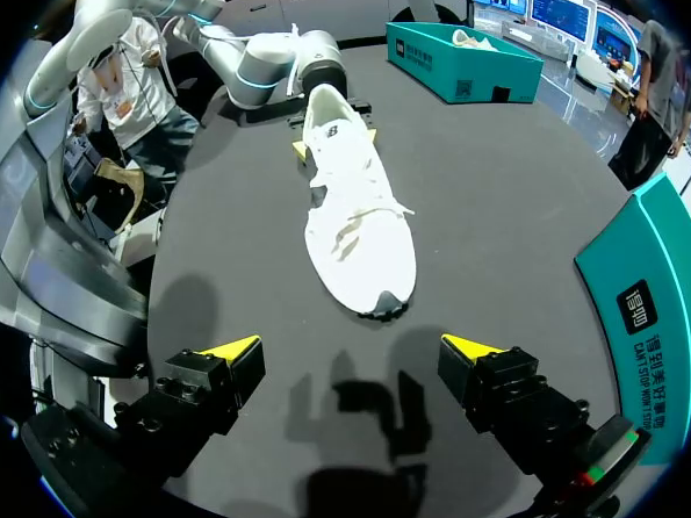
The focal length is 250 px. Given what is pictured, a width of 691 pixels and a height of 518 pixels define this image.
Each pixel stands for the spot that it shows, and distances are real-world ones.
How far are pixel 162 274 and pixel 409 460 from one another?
41.6cm

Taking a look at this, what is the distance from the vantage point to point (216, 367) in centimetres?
6.8

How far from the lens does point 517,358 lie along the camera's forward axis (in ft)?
0.236

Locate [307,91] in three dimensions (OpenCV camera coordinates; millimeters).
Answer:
(-59, -252, 306)

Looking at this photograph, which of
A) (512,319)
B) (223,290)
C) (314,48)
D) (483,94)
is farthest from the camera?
(483,94)

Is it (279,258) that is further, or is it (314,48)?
(314,48)

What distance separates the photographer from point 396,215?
0.727 ft

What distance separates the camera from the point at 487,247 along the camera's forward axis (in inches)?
10.27

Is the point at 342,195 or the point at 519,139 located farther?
the point at 519,139

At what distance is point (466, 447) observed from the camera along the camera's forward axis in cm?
16.5

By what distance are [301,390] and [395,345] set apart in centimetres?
10.5

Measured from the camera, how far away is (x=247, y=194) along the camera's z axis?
36.1 cm

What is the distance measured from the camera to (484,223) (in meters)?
0.277

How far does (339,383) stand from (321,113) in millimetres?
320

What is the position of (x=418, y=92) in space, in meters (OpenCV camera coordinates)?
(0.168, -0.387, 0.459)

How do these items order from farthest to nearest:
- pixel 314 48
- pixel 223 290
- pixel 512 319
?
pixel 314 48 > pixel 223 290 > pixel 512 319

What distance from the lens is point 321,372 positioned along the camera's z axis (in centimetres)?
22.7

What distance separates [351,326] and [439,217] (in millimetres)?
171

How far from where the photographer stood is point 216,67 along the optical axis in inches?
15.32

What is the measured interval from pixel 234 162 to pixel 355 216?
33.3cm

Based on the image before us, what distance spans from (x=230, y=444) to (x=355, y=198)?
0.298 meters

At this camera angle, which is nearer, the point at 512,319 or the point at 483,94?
the point at 512,319

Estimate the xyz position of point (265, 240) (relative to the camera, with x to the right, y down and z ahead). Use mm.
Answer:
(-105, -23, 312)
